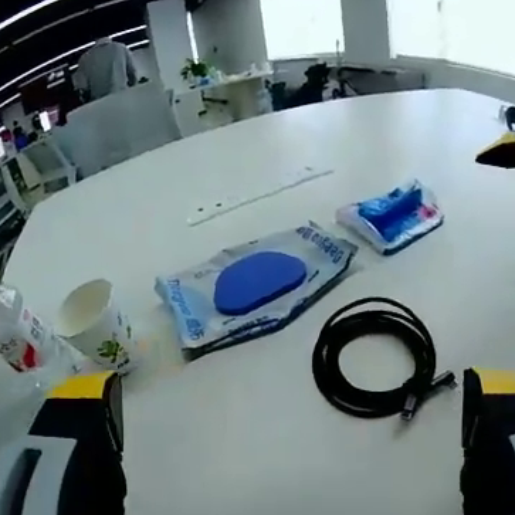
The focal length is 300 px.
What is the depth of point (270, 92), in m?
2.404
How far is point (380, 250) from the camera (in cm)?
36.0
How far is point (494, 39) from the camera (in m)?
1.415
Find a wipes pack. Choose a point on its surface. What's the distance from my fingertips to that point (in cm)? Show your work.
Where the fingertips would meet: at (276, 364), depth ≈ 12.4 cm
Wipes pack: at (189, 290), depth ≈ 33.0 cm
Ahead = object depth − fingertip depth = 33.0 − 12.4 = 20.6 cm
Right of the fingertips ≈ -10.4 cm
Down from the fingertips ≈ -0.3 cm
Straight-line distance = √(ahead² + right² + down²) = √(20.6² + (-10.4)² + (-0.3)²) = 23.1 cm
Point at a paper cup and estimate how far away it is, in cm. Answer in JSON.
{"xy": [94, 325], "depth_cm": 21.1}
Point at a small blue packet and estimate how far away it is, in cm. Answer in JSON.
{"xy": [390, 219], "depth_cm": 38.7}
